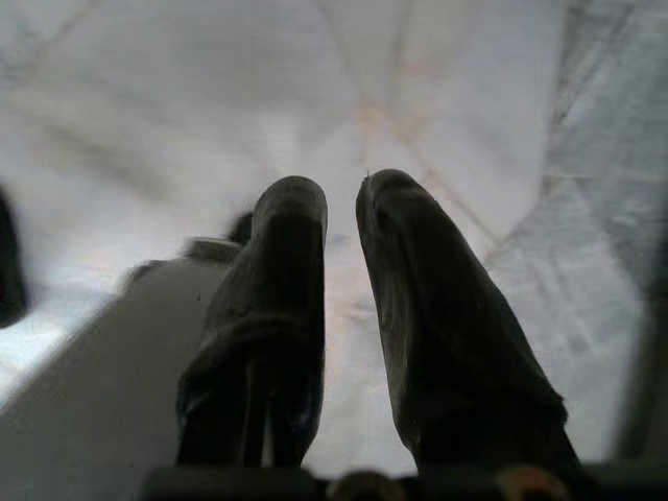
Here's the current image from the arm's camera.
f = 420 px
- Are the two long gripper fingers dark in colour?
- Yes, both of the long fingers look almost black.
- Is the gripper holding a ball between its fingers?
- No, there is nothing between the fingers but a view of the floor.
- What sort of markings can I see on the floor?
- The floor has irregular angular patches in pale and grey tones, with thin lines between them and some faint orange-brown staining.
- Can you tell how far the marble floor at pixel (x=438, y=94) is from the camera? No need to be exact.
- about 26 inches
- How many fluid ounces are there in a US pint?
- 16 fluid ounces
